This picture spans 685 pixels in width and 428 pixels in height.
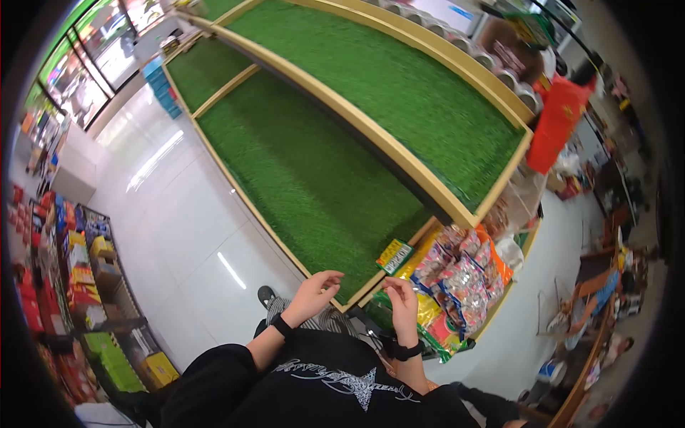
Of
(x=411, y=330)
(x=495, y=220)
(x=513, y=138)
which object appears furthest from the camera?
(x=495, y=220)

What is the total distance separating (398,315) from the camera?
1.197 ft

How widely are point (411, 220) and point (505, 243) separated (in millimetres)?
457

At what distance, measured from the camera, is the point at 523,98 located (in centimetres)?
41.3

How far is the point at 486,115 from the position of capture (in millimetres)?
425

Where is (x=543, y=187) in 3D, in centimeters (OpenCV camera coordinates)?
(103.3, -11.4, 74.4)

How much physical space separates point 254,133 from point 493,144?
0.921 meters

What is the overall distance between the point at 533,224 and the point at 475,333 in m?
0.710

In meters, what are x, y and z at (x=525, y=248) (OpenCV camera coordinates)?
(1.004, 0.212, 0.853)

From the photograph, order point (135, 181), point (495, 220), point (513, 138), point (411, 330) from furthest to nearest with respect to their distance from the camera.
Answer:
point (135, 181) > point (495, 220) > point (513, 138) > point (411, 330)

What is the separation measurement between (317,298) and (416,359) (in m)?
0.234

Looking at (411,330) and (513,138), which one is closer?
(411,330)

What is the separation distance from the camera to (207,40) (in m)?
1.164

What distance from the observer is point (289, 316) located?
1.166ft

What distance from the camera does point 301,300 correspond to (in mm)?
376

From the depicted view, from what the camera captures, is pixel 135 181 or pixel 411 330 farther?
pixel 135 181

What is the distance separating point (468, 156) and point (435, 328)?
509 millimetres

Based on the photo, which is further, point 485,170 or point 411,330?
point 485,170

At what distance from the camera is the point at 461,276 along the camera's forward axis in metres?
0.516

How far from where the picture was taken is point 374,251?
2.511ft

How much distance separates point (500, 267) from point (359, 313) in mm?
557

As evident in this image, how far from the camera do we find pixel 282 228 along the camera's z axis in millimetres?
798

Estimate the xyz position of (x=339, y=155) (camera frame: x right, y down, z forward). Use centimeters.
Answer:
(-0.2, -21.9, 86.7)
